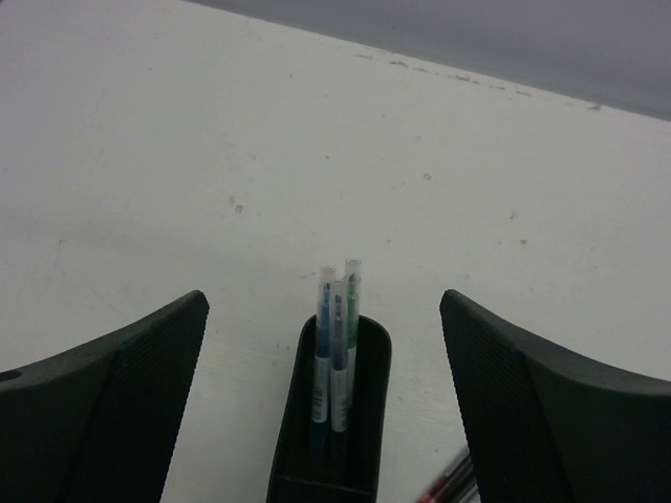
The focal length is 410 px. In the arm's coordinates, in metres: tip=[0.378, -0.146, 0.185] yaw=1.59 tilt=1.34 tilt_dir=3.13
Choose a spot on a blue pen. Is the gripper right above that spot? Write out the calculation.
Blue pen: pixel (320, 385)
Spot straight below the gripper: (307, 375)
Gap right in the picture ~ 0.008 m
Gap up in the picture ~ -0.004 m
Picture right, in the arm's axes = (cos(yaw), sin(yaw)) = (cos(1.59), sin(1.59)) = (-0.019, 1.000)
Picture up, in the arm's axes = (-sin(yaw), cos(yaw)) = (-1.000, -0.019)
Move = gap right * picture right + gap up * picture up = 0.008 * (-0.019, 1.000) + (-0.004) * (-1.000, -0.019) = (0.004, 0.008) m
New position = tip + move = (0.378, -0.146) + (0.004, 0.008) = (0.382, -0.138) m
Length of the move = sqrt(0.004**2 + 0.008**2) = 0.009 m
Lined up (within 0.02 m)? 0.009 < 0.02, so yes
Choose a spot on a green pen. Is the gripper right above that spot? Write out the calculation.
Green pen: pixel (352, 266)
Spot straight below the gripper: (307, 375)
Gap right in the picture ~ 0.038 m
Gap up in the picture ~ 0.106 m
Picture right, in the arm's axes = (cos(yaw), sin(yaw)) = (cos(1.59), sin(1.59)) = (-0.019, 1.000)
Picture up, in the arm's axes = (-sin(yaw), cos(yaw)) = (-1.000, -0.019)
Move = gap right * picture right + gap up * picture up = 0.038 * (-0.019, 1.000) + 0.106 * (-1.000, -0.019) = (-0.107, 0.036) m
New position = tip + move = (0.378, -0.146) + (-0.107, 0.036) = (0.271, -0.110) m
Length of the move = sqrt((-0.107)**2 + 0.036**2) = 0.113 m
Lined up (within 0.02 m)? 0.113 >= 0.02, so no
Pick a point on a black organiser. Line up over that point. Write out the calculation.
Black organiser: pixel (301, 479)
Spot straight below the gripper: (307, 375)
Gap right in the picture ~ -0.002 m
Gap up in the picture ~ -0.052 m
Picture right, in the arm's axes = (cos(yaw), sin(yaw)) = (cos(1.59), sin(1.59)) = (-0.019, 1.000)
Picture up, in the arm's axes = (-sin(yaw), cos(yaw)) = (-1.000, -0.019)
Move = gap right * picture right + gap up * picture up = -0.002 * (-0.019, 1.000) + (-0.052) * (-1.000, -0.019) = (0.052, -0.001) m
New position = tip + move = (0.378, -0.146) + (0.052, -0.001) = (0.430, -0.147) m
Length of the move = sqrt(0.052**2 + (-0.001)**2) = 0.052 m
Already lined up (within 0.02 m)? 0.052 >= 0.02, so no
